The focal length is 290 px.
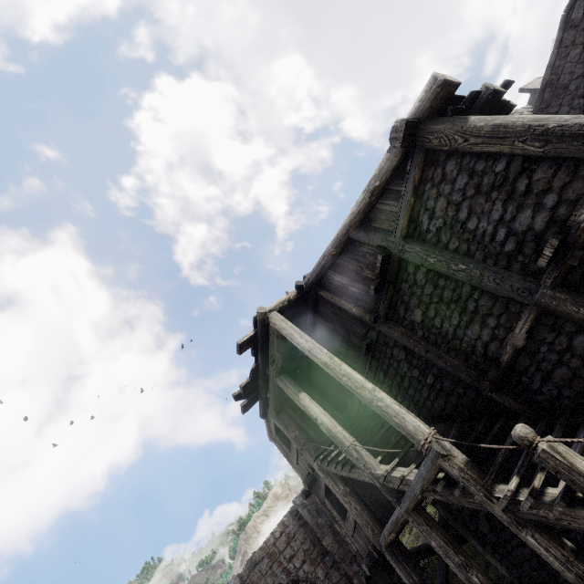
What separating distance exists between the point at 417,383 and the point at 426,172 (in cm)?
539

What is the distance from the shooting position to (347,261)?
8539mm

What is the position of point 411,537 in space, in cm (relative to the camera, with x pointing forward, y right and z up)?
(2197, 903, -1843)

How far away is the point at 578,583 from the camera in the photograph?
3.99 metres

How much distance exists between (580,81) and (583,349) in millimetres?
15366

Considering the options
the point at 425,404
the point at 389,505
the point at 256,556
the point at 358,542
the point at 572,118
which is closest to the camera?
the point at 572,118

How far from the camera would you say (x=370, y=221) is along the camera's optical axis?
7453mm

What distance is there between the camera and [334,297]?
932 centimetres

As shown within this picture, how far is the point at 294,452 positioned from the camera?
36.2ft

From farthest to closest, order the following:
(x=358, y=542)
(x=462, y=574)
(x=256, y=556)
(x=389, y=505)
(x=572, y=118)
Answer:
(x=256, y=556) > (x=358, y=542) > (x=389, y=505) > (x=462, y=574) > (x=572, y=118)

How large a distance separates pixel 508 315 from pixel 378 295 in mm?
3046

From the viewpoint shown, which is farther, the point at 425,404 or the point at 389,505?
the point at 389,505

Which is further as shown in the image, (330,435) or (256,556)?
(256,556)

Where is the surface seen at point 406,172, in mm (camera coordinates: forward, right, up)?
(6227, 2442, 2539)

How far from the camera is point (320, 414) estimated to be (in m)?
8.41

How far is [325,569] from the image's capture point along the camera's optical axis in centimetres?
1246

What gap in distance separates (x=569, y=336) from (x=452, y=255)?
2.32m

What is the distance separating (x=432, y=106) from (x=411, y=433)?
6155 mm

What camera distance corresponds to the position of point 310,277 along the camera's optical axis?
9.77m

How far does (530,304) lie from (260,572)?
51.4 feet

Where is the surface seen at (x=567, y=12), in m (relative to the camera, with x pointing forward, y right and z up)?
(12.22, 11.51, 11.70)

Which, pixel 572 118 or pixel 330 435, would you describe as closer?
pixel 572 118

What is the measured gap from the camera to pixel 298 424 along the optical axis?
10633mm
